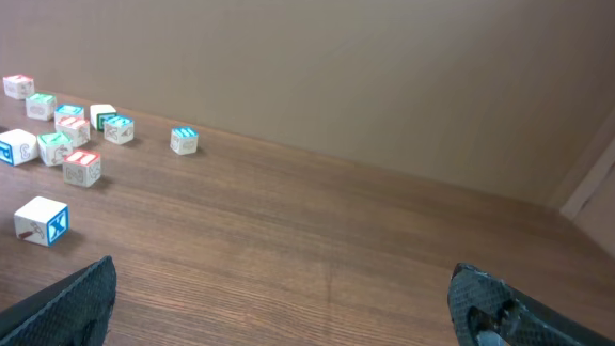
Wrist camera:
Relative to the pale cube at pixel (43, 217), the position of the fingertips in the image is lower.
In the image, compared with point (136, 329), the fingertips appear higher.
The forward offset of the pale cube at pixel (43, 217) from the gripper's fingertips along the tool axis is 180 millimetres.
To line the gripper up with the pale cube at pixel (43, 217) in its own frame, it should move 214 millimetres to the left and 107 millimetres down.
